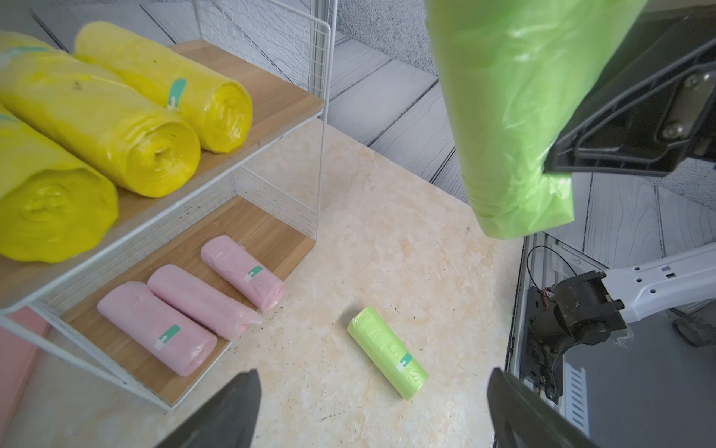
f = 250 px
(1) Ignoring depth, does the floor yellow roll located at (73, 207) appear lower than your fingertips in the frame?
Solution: No.
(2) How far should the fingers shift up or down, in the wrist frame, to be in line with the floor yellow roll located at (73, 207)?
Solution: The floor yellow roll located at (73, 207) is 4.2 cm up.
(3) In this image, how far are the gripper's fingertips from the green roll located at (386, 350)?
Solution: 27.8 cm, roughly.
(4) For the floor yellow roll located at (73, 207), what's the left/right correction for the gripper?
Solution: Estimate: 15.4 cm left.
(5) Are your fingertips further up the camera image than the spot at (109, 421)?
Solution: Yes.
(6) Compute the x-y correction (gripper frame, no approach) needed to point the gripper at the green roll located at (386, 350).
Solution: To center the green roll located at (386, 350) on the tool axis, the gripper moves 2.8 cm right and 20.5 cm down.
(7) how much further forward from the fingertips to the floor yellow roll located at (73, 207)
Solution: About 6.2 cm.
